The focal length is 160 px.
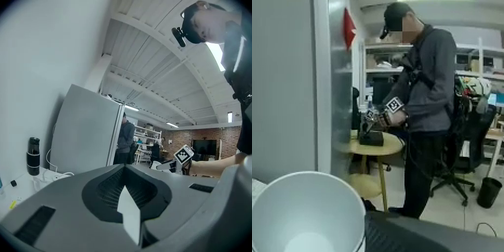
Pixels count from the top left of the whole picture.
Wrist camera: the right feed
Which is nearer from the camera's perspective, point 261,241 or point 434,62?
point 261,241

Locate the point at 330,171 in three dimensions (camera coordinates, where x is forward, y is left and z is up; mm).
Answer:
(531, 153, -156)

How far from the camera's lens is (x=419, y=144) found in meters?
1.078

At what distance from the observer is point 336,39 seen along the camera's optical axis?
0.521 metres

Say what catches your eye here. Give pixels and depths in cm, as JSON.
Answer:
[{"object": "person", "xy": [428, 107], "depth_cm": 97.3}, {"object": "grey cabinet", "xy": [273, 76], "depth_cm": 46.8}]

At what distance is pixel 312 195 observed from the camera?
0.104 meters

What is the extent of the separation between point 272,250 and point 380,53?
11.585 ft

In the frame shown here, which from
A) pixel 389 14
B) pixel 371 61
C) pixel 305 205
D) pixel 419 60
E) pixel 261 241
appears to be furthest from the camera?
pixel 371 61

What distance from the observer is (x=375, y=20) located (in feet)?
10.482

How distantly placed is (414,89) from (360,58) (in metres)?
2.214

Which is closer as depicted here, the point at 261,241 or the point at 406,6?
the point at 261,241

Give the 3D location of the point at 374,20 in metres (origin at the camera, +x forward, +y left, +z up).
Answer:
(3.195, -0.083, 2.155)

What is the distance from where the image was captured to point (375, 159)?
8.328 ft

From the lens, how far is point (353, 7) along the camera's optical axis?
8.692 feet

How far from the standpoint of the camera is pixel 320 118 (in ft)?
1.642

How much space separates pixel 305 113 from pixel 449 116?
0.864 meters

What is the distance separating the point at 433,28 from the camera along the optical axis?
3.179 feet

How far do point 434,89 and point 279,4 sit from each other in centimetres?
83.9
